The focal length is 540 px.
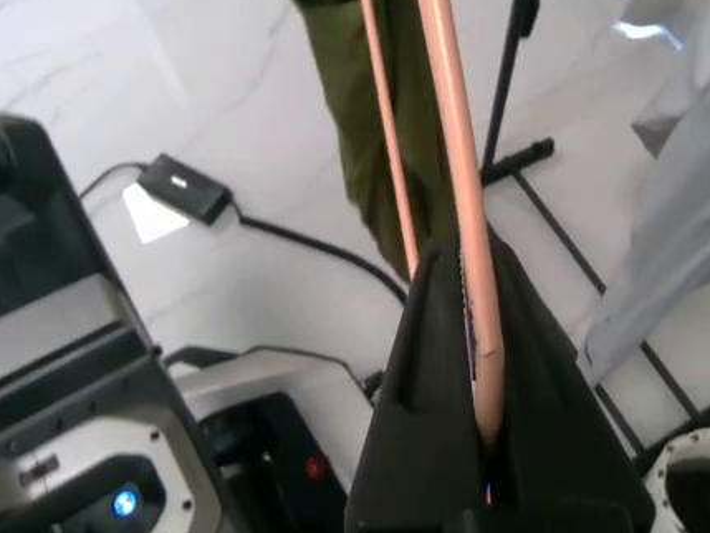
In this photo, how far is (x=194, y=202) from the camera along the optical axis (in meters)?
1.301

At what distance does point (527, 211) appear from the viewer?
1.269 meters

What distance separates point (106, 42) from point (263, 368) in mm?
1168

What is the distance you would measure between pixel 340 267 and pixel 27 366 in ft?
2.733

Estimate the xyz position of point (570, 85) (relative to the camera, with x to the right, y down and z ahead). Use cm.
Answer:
(59.8, -50.5, 141.5)

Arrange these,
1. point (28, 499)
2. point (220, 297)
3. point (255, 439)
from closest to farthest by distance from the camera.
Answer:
point (28, 499), point (255, 439), point (220, 297)

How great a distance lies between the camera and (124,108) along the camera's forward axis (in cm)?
146.7

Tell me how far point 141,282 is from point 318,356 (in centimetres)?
55.5

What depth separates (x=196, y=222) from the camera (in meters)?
1.321

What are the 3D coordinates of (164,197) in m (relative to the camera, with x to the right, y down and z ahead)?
(-0.444, -0.163, 1.320)

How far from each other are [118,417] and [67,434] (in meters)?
0.039

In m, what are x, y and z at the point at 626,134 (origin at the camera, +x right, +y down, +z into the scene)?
(0.722, -0.351, 1.338)

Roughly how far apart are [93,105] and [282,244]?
66.1 centimetres

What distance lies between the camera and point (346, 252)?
1263mm

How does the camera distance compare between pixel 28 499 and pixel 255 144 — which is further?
pixel 255 144

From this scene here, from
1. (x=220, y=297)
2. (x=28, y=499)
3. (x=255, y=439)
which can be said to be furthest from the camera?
(x=220, y=297)

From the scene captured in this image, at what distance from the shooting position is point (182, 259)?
4.217 feet

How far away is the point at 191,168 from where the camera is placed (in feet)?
4.539

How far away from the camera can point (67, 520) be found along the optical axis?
16.70 inches

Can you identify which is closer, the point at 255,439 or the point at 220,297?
the point at 255,439

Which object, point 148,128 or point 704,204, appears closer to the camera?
point 704,204

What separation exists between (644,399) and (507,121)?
0.766 m

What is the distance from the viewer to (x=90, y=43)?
5.140 ft
